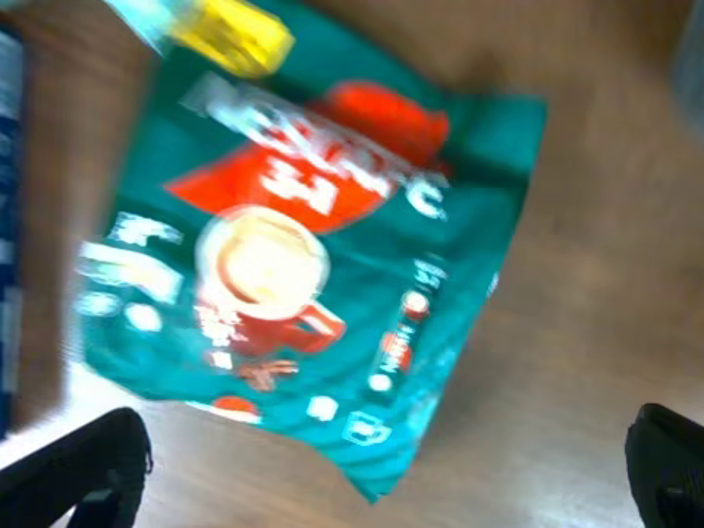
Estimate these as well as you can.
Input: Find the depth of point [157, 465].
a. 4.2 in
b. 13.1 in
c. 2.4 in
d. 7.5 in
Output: b
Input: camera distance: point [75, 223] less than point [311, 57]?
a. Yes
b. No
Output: b
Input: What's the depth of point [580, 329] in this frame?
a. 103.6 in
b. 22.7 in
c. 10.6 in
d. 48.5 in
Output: c
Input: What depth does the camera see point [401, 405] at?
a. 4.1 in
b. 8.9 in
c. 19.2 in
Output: b
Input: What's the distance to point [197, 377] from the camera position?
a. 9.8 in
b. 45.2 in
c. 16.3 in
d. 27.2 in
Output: a
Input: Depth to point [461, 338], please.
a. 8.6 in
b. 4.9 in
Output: a
